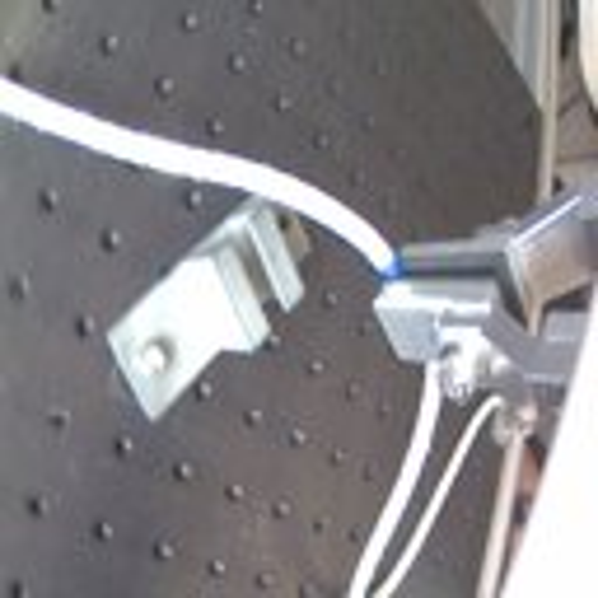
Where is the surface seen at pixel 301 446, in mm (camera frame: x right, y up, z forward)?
(3, -50, 217)

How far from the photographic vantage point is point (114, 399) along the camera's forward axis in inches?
6.62

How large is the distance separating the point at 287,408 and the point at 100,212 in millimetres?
101

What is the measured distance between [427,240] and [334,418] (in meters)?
0.100

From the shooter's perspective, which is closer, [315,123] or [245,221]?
[245,221]

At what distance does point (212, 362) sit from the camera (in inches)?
7.58

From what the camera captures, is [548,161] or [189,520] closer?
[189,520]

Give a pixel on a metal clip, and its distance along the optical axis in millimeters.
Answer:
(207, 310), 184 millimeters

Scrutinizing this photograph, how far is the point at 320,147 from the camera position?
0.755 ft

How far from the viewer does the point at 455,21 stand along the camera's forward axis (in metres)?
0.303

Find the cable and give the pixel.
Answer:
[189, 156]

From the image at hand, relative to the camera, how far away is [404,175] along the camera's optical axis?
0.265 m

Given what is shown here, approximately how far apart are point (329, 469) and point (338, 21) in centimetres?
16.9

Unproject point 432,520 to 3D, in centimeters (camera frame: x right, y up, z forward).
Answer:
(8.2, -10.0, 27.5)

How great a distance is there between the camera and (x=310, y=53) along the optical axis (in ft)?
0.742

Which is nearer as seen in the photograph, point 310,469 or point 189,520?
point 189,520

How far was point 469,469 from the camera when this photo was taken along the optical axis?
0.298 m

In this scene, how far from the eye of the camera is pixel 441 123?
11.31 inches

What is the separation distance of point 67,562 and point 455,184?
26.1 centimetres
